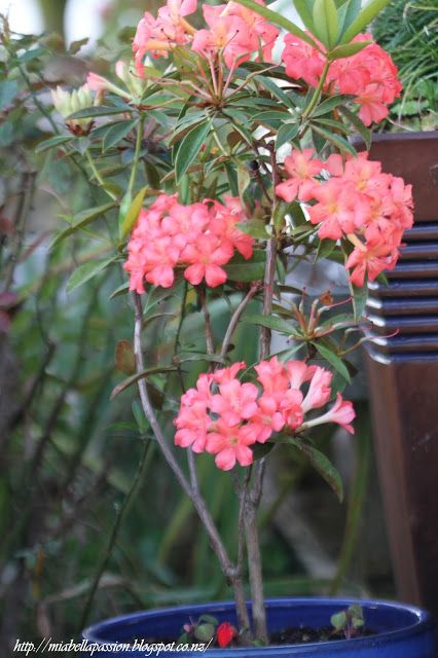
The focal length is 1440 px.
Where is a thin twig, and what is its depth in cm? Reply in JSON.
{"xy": [113, 537], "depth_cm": 165.8}
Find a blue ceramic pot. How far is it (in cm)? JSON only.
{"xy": [281, 614], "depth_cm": 149.6}
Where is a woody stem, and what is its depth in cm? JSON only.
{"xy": [180, 475], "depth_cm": 140.7}
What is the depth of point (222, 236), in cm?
137.0
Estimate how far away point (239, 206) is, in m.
1.433
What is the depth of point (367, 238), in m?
1.305
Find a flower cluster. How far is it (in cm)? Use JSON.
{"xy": [253, 408], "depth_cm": 127.5}
